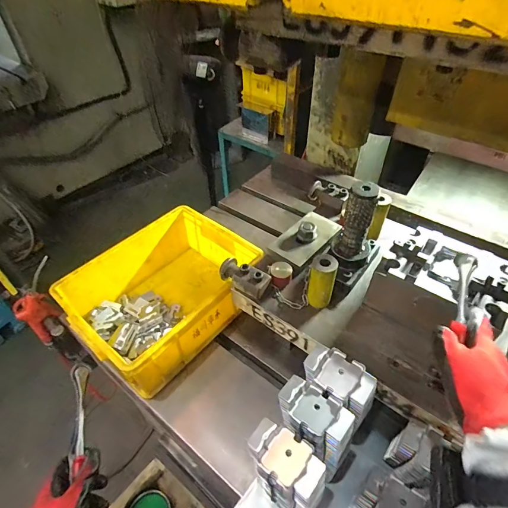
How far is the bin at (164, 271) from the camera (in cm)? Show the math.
Endpoints: (97, 360), (230, 230)
True size: about 38.4 cm
Apparent size = sqrt((230 - 97)^2 + (360 - 230)^2) = 186 px
Focal length: about 330 px
Depth = focal length * true size / apparent size = 330 * 38.4 / 186 = 68.1 cm
